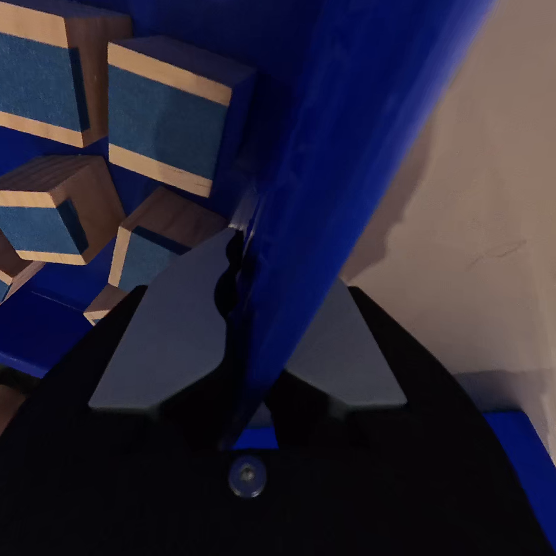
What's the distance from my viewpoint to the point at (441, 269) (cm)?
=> I'd say 16.4 centimeters.
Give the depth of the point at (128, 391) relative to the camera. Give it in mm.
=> Looks like 67 millimeters.
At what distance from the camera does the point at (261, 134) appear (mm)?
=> The camera is 127 millimeters from the point at (261, 134).
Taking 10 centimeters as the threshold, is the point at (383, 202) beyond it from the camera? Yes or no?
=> yes
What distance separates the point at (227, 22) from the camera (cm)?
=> It's 10.4 centimeters away.
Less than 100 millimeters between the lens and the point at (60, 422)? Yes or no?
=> yes
